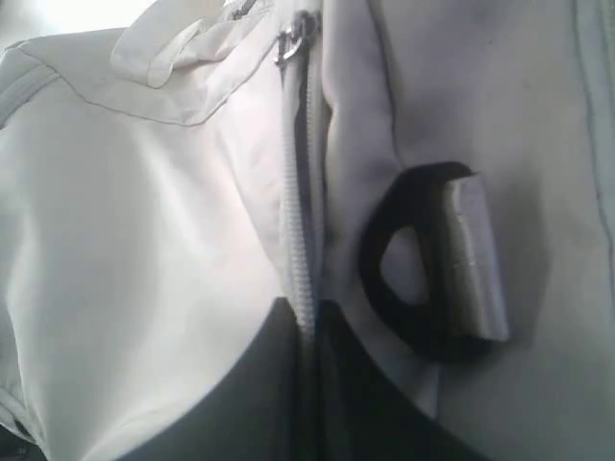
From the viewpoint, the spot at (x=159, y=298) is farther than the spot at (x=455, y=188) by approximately 11.4 cm.
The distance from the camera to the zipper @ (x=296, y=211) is 11.8 cm.
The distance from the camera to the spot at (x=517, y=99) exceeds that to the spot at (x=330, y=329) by 2.2 cm.
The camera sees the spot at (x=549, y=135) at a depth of 11.5 cm.
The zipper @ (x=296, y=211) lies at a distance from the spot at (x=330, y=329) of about 3.2 cm.
